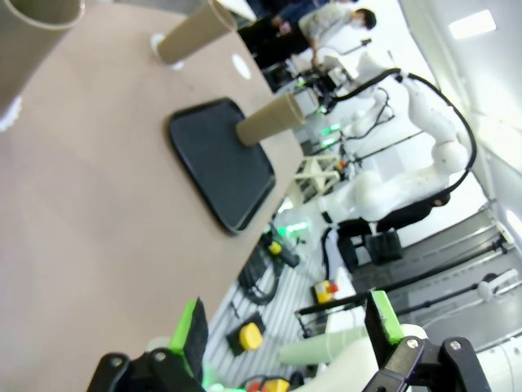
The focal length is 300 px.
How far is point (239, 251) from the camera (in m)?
0.563
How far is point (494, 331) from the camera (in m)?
2.276
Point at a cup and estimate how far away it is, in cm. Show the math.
Location: (281, 114)
Endpoints: (262, 108), (275, 134)
Size in the image = √((275 - 262)² + (134 - 108)²) = 29 px
Real size ≈ 7.1 cm
Distance = focal length · real size / size in the image = 300 · 7.1 / 29 = 73.4 cm
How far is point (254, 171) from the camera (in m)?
0.742
